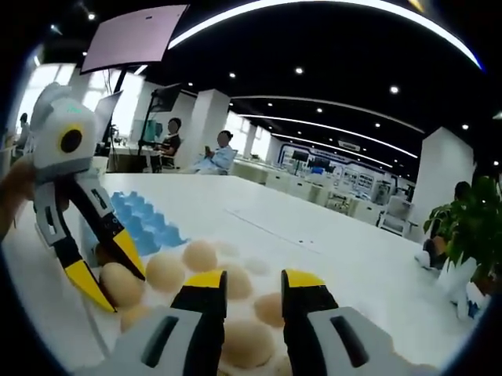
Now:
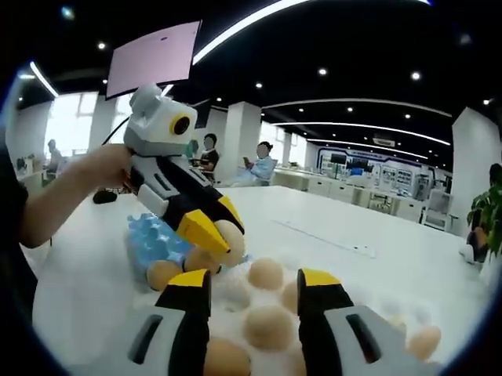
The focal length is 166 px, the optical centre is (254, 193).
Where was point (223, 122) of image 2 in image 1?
[191, 108]
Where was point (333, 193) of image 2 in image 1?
[291, 189]
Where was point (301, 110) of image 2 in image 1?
[270, 104]
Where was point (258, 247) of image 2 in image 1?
[205, 234]
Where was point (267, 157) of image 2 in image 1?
[227, 147]
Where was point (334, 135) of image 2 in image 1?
[299, 132]
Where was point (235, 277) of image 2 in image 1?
[177, 261]
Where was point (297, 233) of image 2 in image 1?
[246, 223]
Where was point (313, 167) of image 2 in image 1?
[274, 161]
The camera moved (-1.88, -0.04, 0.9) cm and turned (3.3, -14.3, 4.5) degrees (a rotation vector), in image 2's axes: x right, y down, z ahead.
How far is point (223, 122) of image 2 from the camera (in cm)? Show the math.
Match in image 1: (191, 108)
Lens distortion: too large to triangulate
Depth ≈ 499.5 cm
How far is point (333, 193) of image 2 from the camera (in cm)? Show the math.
Match in image 1: (291, 189)
Lens distortion: too large to triangulate
Depth ≈ 245.3 cm
